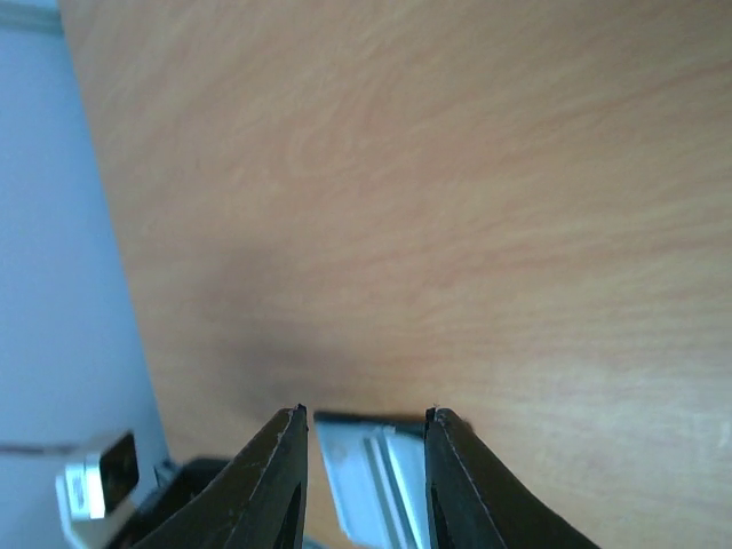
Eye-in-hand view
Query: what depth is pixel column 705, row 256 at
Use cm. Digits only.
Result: 16.9
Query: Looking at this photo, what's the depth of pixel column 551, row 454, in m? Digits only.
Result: 0.231
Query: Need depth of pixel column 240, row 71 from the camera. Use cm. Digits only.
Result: 35.8
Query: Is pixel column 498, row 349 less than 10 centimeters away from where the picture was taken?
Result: No
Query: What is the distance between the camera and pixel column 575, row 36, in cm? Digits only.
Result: 18.5
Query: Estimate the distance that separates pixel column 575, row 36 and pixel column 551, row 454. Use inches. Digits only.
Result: 7.8
